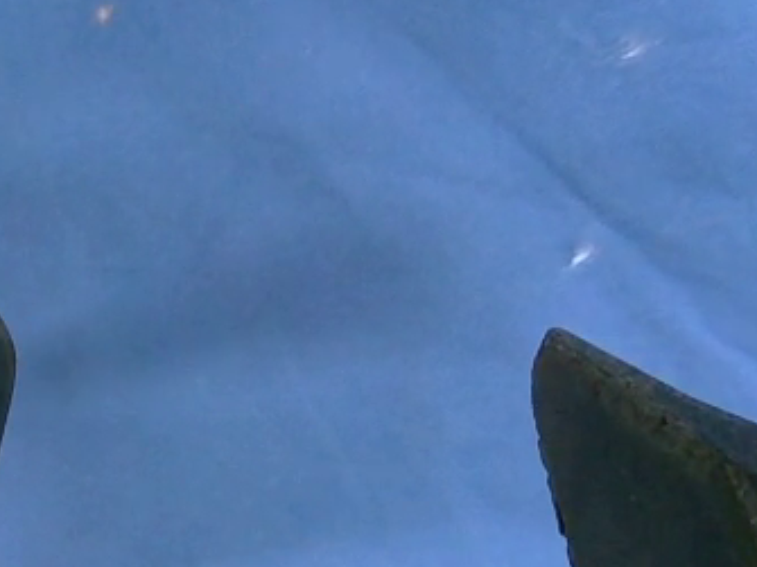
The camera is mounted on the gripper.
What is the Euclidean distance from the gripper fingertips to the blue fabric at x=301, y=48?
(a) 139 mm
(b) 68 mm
(b)

